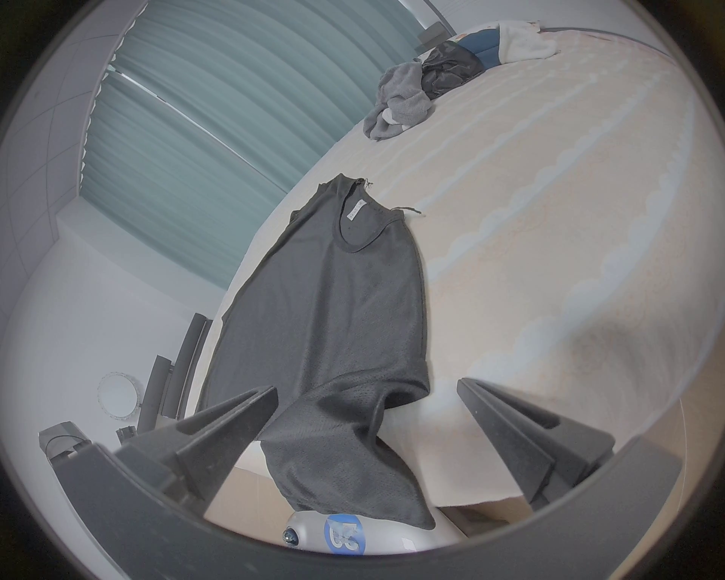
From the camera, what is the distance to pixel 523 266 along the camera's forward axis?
3.47 inches

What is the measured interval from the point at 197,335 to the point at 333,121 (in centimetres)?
243.1

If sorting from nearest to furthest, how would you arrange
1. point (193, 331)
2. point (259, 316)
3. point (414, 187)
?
point (414, 187) → point (259, 316) → point (193, 331)

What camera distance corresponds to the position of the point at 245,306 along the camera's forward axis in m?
0.449

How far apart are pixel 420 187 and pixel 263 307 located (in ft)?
1.089

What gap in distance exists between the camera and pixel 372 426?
94 mm

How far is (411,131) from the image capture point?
295mm

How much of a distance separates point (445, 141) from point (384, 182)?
99 millimetres

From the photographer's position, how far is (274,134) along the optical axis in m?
1.155

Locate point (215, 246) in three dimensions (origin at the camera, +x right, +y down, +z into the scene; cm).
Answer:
(-160.1, -47.5, 179.1)

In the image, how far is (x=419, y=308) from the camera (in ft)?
0.391

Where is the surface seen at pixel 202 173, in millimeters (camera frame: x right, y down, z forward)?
(-1389, -1008, 1238)

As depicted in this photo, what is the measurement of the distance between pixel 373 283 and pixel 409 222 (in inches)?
2.67

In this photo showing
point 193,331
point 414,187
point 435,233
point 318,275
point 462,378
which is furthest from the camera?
point 193,331

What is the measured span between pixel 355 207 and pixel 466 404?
0.258m

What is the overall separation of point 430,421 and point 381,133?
48.4 centimetres

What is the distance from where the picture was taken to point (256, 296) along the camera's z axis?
41.9cm

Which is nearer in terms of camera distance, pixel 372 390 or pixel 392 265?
pixel 372 390

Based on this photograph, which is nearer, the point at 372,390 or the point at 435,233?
the point at 372,390

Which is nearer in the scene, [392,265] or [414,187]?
[392,265]

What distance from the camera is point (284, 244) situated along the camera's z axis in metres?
0.458

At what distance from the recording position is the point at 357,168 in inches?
14.84

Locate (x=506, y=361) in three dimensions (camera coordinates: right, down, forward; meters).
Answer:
(0.067, 0.033, 0.075)
